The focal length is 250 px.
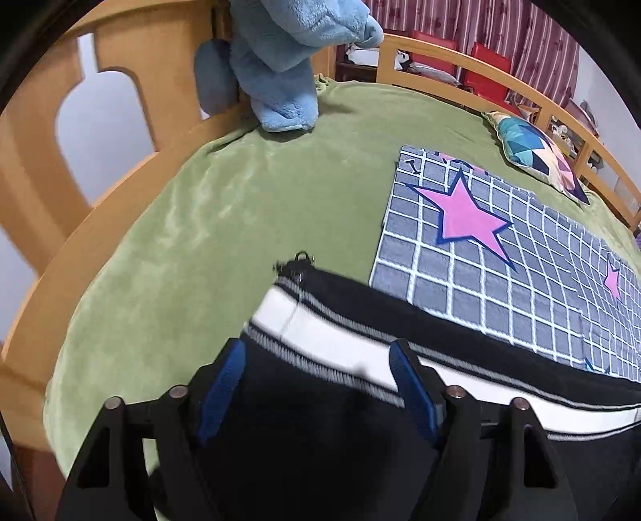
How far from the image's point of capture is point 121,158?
22.7 centimetres

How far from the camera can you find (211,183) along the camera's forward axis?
30.8 cm

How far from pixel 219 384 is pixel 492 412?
0.325 ft

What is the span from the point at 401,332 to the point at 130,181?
37.5cm

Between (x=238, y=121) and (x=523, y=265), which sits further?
(x=238, y=121)

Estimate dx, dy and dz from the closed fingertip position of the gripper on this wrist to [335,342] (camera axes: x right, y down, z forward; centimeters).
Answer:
(1.2, 0.7, 3.0)

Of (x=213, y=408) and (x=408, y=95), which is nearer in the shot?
(x=213, y=408)

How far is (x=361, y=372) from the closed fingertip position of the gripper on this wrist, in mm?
46

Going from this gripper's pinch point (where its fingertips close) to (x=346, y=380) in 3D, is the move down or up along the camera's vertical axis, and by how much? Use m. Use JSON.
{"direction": "down", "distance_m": 0.031}

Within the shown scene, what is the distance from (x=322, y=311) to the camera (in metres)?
0.168

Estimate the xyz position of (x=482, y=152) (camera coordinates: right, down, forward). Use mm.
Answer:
(413, -313, 453)

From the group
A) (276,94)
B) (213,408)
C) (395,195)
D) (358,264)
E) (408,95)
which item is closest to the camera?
(213,408)

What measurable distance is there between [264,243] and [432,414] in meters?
0.223

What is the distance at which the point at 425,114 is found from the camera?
548 mm

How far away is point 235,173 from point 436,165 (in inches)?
12.44

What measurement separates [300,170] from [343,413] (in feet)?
1.029

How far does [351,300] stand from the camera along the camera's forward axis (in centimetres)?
18.3

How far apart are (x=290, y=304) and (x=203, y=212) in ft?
0.641

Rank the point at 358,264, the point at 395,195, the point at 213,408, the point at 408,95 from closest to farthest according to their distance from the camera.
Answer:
1. the point at 213,408
2. the point at 358,264
3. the point at 395,195
4. the point at 408,95

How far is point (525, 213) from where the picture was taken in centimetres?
30.3

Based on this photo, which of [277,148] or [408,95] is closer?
[277,148]

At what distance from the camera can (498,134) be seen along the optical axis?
49.0 centimetres

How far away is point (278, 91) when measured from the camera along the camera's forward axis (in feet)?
1.201

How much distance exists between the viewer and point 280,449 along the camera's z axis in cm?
12.9

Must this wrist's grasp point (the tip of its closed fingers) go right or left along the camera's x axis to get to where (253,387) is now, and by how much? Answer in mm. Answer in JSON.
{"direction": "left", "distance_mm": 40}

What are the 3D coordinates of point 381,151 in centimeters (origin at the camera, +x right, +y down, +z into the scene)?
(11.5, -22.7, 38.9)

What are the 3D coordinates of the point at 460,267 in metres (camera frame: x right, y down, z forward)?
(0.158, -0.012, 0.239)
